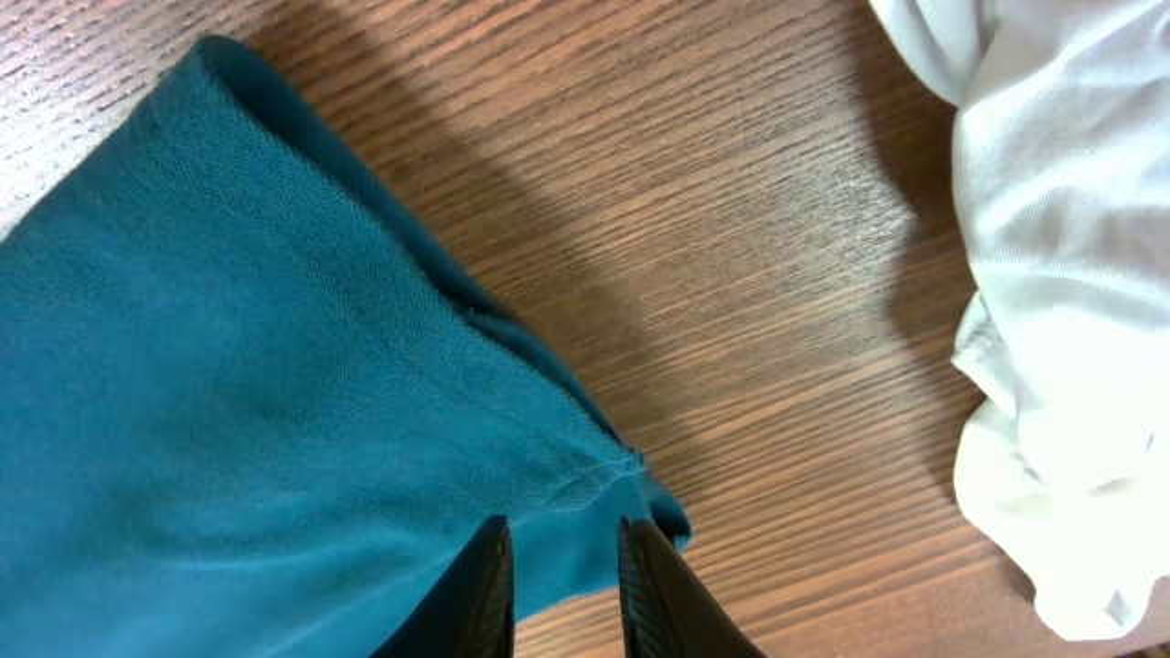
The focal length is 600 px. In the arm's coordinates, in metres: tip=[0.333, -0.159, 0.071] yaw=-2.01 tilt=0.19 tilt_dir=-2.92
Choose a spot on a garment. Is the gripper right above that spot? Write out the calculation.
Garment: pixel (1050, 66)
Spot straight below the gripper: (546, 293)
Error right in the picture ≈ 0.092 m
Error up in the picture ≈ 0.063 m
Picture right, in the arm's axes = (cos(yaw), sin(yaw)) = (cos(-2.01), sin(-2.01)) = (-0.425, -0.905)
Picture up, in the arm's axes = (-sin(yaw), cos(yaw)) = (0.905, -0.425)
Move = error right × picture right + error up × picture up = 0.092 × (-0.425, -0.905) + 0.063 × (0.905, -0.425) = (0.018, -0.110) m
Goal = tip + move = (0.333, -0.159) + (0.018, -0.110) = (0.351, -0.269) m
Length of the move = √(0.018² + (-0.110)²) = 0.111 m
Lined up (within 0.02 m)? 0.111 ≥ 0.02, so no
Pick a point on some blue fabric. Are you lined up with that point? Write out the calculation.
Blue fabric: pixel (286, 404)
Spot straight below the gripper: (546, 293)
Error right in the picture ≈ -0.071 m
Error up in the picture ≈ -0.022 m
Picture right, in the arm's axes = (cos(yaw), sin(yaw)) = (cos(-2.01), sin(-2.01)) = (-0.425, -0.905)
Picture up, in the arm's axes = (-sin(yaw), cos(yaw)) = (0.905, -0.425)
Move = error right × picture right + error up × picture up = -0.071 × (-0.425, -0.905) + (-0.022) × (0.905, -0.425) = (0.010, 0.074) m
Goal = tip + move = (0.333, -0.159) + (0.010, 0.074) = (0.343, -0.085) m
Length of the move = √(0.010² + 0.074²) = 0.075 m
Lined up (within 0.02 m)? 0.075 ≥ 0.02, so no
